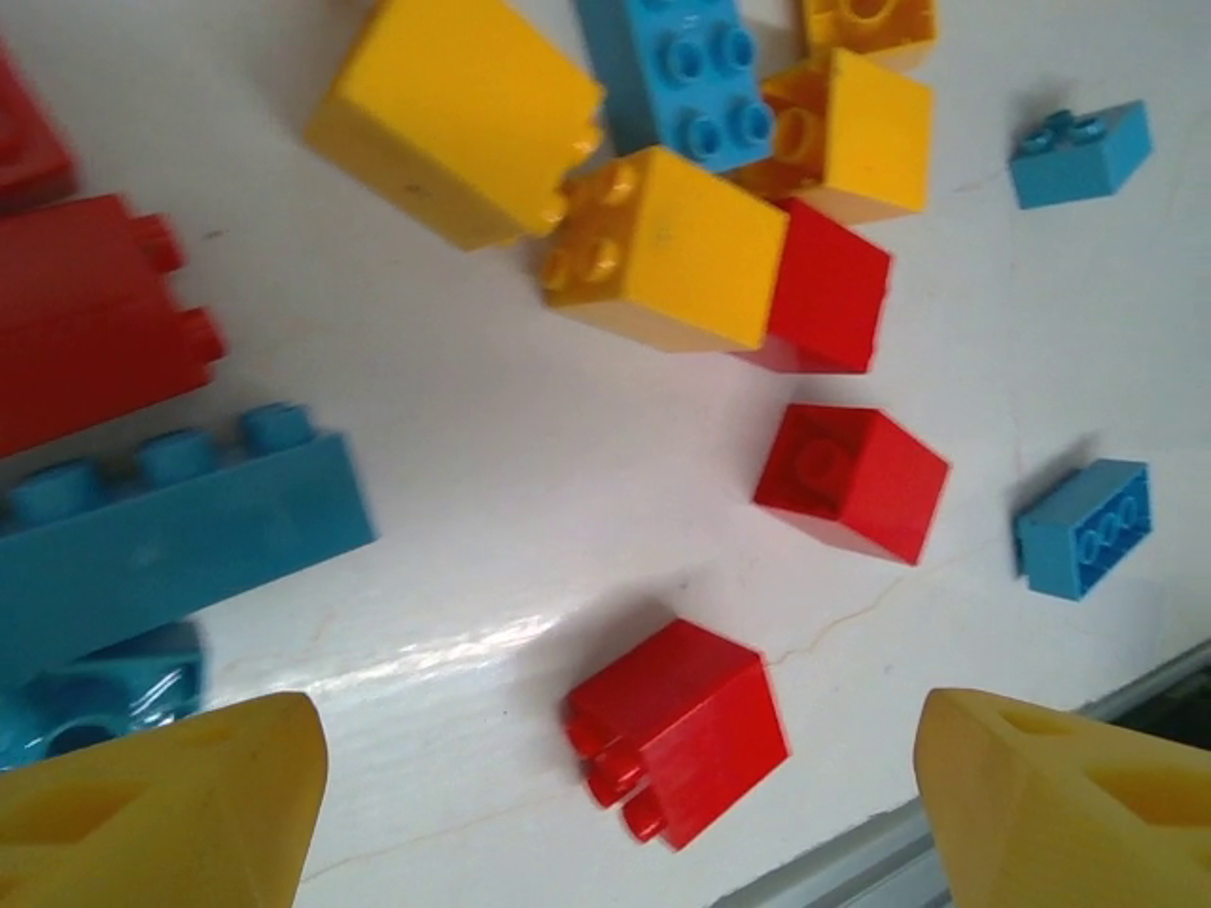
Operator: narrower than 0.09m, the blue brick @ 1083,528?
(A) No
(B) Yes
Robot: (B) Yes
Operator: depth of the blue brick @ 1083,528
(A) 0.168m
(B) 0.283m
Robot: (B) 0.283m
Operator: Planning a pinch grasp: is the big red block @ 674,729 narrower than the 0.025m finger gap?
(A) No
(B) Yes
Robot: (A) No
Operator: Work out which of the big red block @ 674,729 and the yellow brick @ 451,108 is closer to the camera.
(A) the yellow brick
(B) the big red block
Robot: (A) the yellow brick
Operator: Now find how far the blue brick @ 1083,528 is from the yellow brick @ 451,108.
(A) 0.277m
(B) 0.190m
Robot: (A) 0.277m
